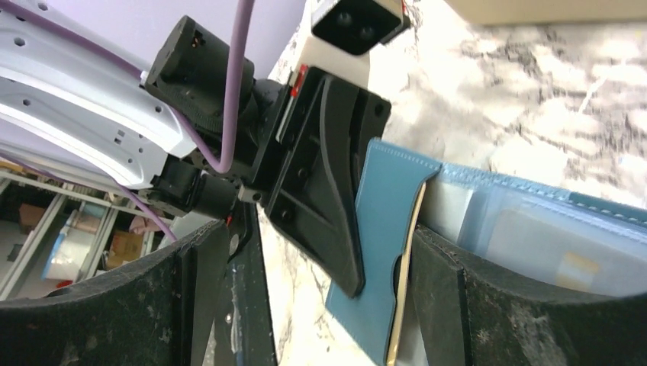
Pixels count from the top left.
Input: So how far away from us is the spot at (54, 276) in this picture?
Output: About 215.3 centimeters.
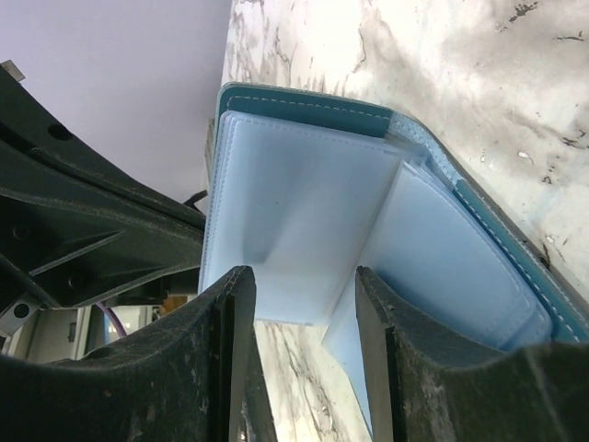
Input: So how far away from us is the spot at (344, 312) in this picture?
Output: About 16.7 centimeters.
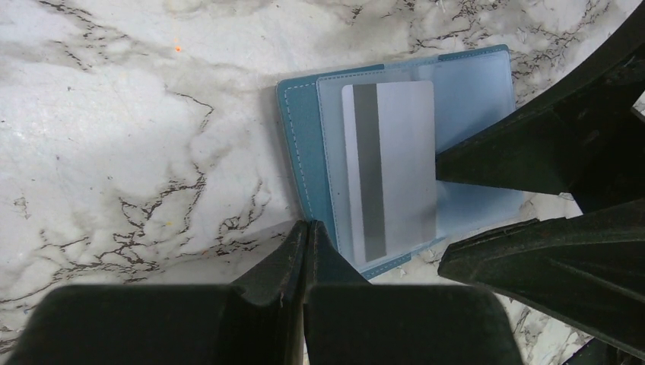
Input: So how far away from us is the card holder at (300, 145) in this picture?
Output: About 14.3 centimeters.
